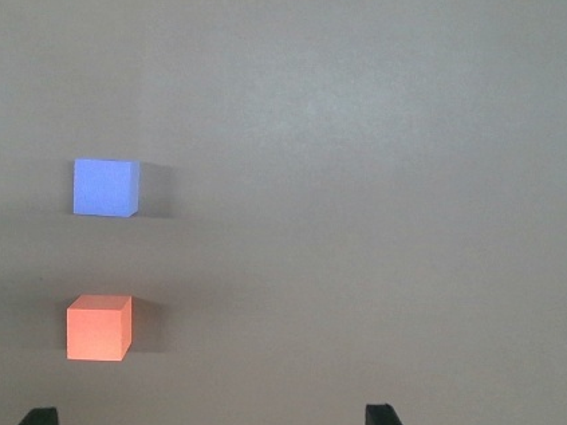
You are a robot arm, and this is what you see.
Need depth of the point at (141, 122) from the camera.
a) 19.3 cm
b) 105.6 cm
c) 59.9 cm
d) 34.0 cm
c
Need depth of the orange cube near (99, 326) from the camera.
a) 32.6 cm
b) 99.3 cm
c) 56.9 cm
c
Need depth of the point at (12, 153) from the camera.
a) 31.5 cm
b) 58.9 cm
b
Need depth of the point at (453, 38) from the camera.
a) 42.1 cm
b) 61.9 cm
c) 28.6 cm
b
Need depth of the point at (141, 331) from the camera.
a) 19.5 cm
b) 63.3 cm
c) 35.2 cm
b
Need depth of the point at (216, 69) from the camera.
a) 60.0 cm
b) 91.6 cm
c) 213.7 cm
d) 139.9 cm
a
